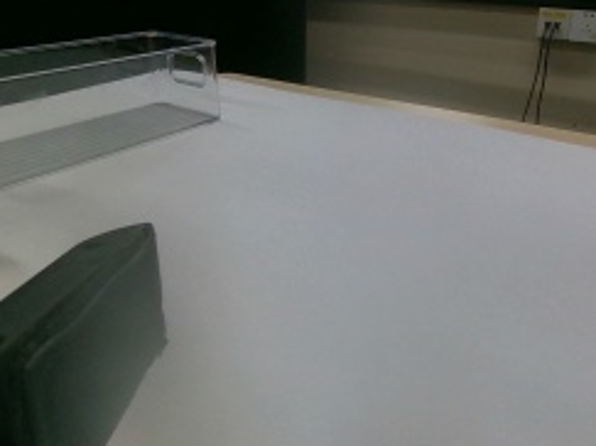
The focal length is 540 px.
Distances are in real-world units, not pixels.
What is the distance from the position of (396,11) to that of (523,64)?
44.2 cm

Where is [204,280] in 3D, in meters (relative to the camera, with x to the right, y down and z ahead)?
(-0.046, 0.029, 0.277)

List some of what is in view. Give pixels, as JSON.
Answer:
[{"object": "clear box", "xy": [52, 99]}]

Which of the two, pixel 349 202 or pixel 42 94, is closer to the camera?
pixel 349 202

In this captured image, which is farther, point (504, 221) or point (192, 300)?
point (504, 221)

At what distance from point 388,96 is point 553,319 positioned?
1.635m

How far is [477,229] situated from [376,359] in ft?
0.413

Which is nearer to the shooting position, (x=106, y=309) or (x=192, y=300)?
(x=106, y=309)

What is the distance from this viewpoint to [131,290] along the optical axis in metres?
0.084

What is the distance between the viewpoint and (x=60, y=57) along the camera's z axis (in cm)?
46.8

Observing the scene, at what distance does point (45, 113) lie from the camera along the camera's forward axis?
39.4cm

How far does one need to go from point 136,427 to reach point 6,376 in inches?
5.96

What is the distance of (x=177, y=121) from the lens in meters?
0.486

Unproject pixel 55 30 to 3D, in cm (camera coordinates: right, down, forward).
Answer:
(-41.8, -33.7, 97.2)

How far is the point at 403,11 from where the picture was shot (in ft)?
5.358

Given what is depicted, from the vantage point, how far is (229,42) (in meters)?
1.224

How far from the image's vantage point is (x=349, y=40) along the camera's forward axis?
179.3 centimetres

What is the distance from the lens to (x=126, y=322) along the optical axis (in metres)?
0.083
